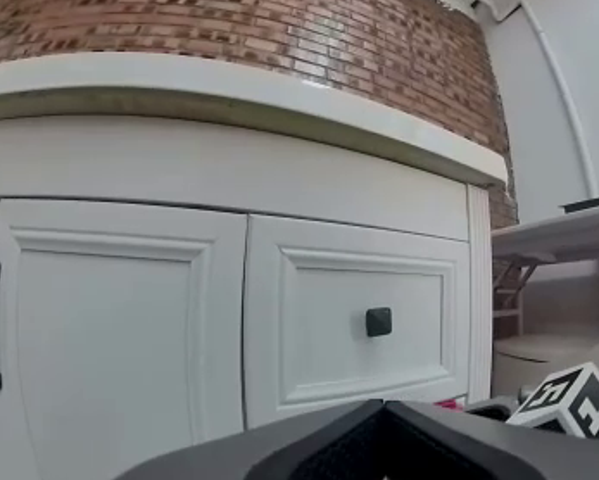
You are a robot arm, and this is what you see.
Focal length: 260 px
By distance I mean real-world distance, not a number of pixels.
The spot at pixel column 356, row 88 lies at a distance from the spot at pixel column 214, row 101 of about 86 cm.
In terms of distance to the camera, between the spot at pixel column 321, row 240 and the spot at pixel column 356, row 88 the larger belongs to the spot at pixel column 356, row 88.
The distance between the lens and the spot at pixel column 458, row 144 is 31 cm.
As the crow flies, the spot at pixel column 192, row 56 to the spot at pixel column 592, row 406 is 121 cm.
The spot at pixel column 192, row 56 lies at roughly 83 cm from the camera.
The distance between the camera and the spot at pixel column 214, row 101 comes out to 26 cm.
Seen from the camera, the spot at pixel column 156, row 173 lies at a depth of 27 cm.
